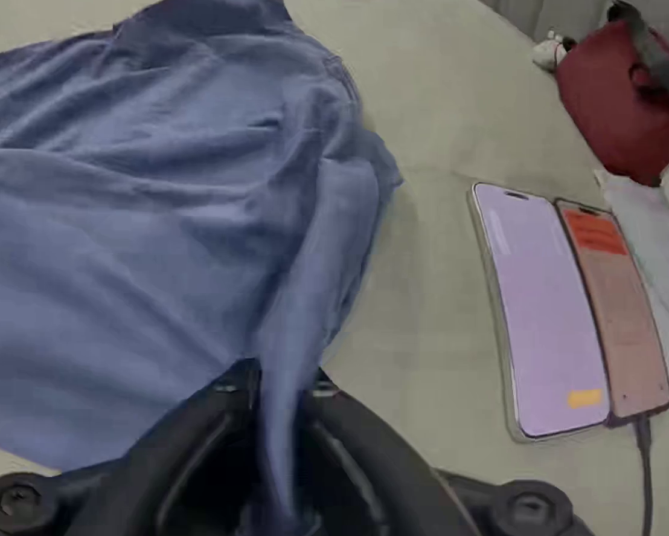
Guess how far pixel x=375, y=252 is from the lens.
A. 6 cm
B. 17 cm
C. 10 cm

B.

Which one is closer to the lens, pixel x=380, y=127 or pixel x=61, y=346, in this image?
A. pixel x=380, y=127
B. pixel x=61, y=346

B.

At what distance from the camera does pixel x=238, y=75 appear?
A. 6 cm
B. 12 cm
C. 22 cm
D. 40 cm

C.

